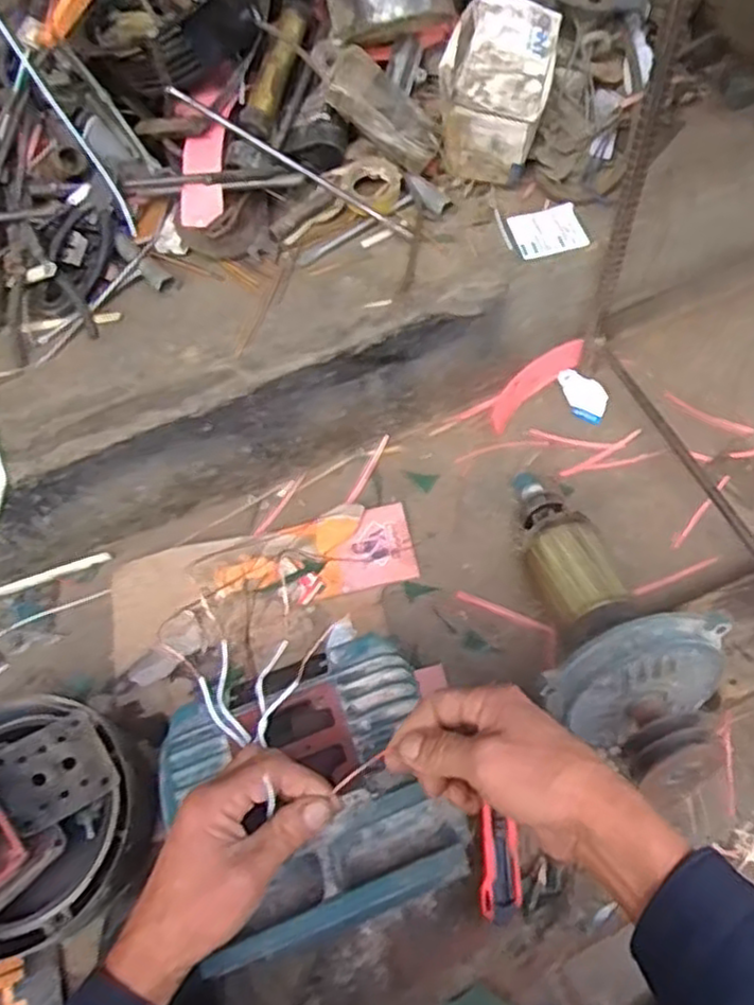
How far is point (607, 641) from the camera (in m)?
0.627
